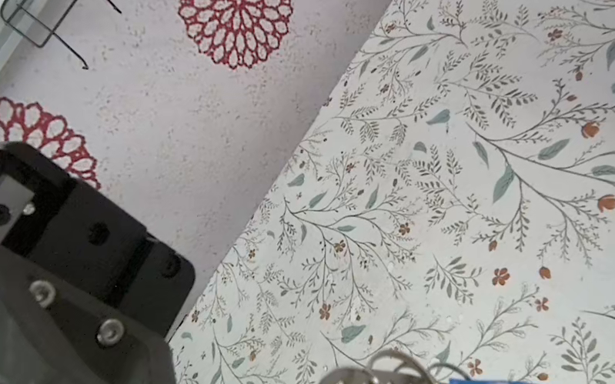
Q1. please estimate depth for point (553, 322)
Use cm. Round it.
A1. 40 centimeters

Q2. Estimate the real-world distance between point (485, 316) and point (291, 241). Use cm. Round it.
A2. 30 centimeters

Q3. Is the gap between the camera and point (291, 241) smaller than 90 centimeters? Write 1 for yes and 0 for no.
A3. 1

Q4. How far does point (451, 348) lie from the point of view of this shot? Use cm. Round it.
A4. 45 centimeters

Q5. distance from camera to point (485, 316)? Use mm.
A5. 447 millimeters

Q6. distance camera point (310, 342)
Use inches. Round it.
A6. 23 inches

